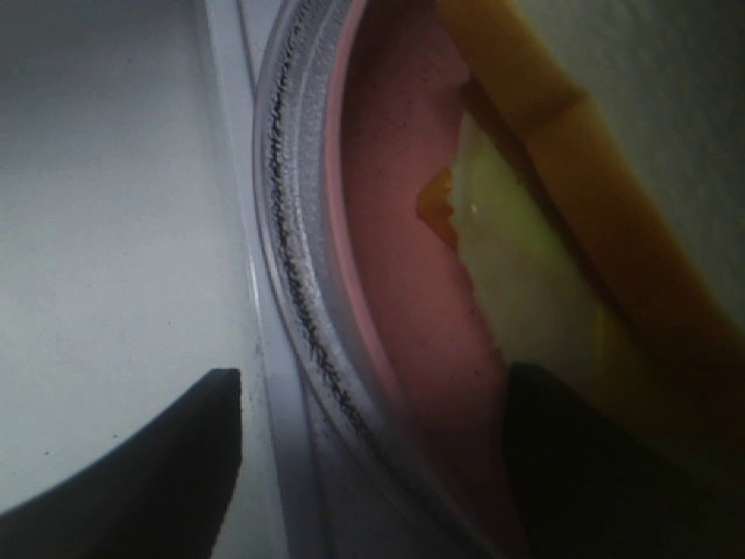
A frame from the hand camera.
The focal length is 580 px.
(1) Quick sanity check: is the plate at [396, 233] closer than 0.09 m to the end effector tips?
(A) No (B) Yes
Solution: (B)
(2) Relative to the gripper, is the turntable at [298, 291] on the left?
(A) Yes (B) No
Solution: (A)
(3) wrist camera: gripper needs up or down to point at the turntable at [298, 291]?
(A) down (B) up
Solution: (B)
